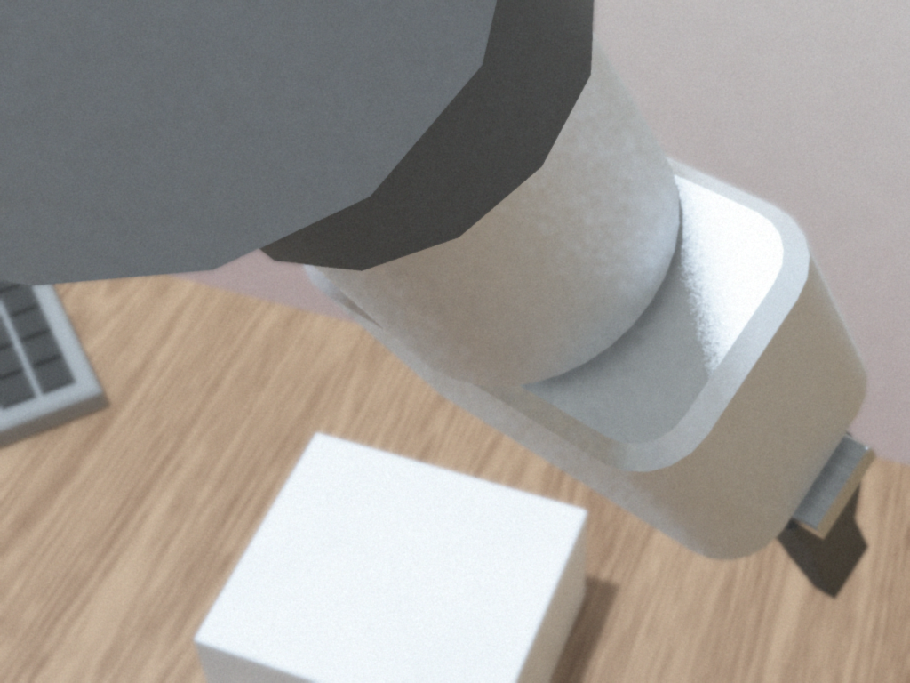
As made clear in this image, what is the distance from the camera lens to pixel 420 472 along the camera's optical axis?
61.8cm

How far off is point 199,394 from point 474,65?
611mm

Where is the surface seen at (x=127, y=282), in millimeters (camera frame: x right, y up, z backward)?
(-167, 30, -787)

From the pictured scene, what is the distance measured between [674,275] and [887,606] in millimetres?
434

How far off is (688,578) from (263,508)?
0.188m

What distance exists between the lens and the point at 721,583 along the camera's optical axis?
64.6 centimetres

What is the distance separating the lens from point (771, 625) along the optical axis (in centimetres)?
63.1

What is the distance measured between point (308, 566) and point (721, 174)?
40.8 cm

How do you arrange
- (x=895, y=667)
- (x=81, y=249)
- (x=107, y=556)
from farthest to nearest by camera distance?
(x=107, y=556) → (x=895, y=667) → (x=81, y=249)

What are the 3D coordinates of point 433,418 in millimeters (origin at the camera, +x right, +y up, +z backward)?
(-10, -36, -715)

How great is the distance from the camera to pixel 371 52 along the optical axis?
0.133m

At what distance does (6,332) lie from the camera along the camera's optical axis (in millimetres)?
742

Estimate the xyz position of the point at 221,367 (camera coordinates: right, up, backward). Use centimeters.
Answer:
(-11.2, -1.3, -74.3)

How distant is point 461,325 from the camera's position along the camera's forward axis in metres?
0.223

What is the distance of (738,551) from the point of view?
0.275m

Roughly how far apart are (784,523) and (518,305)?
0.276 ft

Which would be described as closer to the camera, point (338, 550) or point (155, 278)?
point (338, 550)

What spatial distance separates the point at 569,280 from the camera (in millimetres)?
221

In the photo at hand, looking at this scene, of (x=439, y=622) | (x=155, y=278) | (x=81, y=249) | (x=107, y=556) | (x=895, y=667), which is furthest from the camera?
(x=155, y=278)

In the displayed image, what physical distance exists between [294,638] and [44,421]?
210 mm

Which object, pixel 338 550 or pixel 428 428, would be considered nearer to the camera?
pixel 338 550

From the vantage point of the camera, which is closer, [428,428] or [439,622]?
[439,622]

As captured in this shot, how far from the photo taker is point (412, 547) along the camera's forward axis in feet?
1.944
